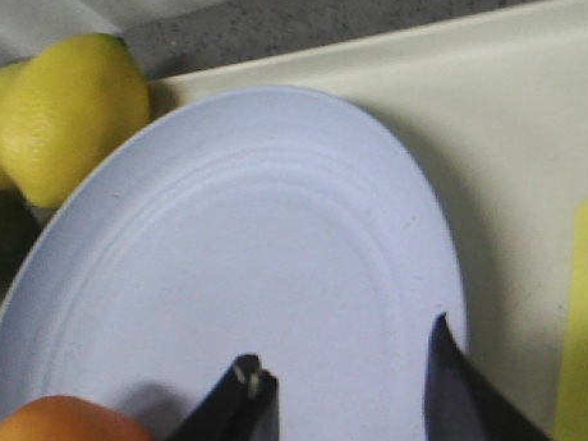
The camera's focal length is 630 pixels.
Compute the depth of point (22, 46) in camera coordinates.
approximately 461 mm
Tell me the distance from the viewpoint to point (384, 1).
approximately 282 mm
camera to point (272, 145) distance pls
approximately 276 mm
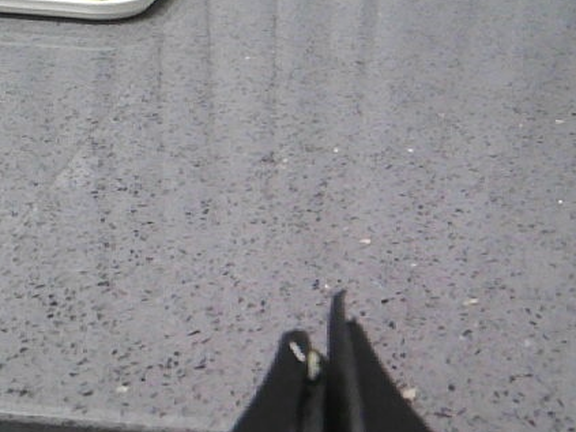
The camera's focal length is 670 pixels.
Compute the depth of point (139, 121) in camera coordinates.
approximately 327 mm
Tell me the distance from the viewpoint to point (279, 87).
approximately 367 mm
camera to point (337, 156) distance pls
approximately 303 mm
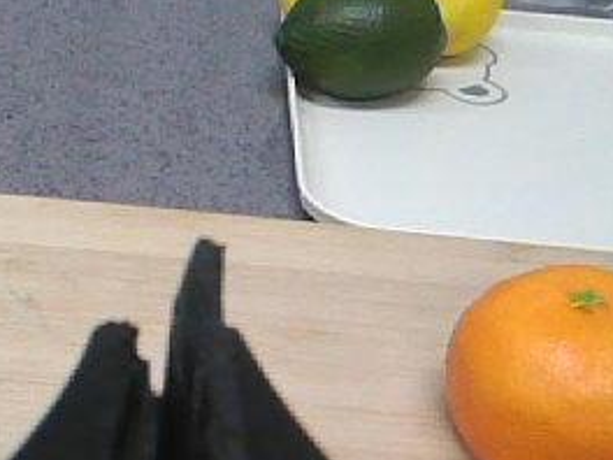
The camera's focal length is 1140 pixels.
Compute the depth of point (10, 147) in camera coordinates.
approximately 521 mm
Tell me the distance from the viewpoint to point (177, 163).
approximately 530 mm
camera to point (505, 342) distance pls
approximately 348 mm
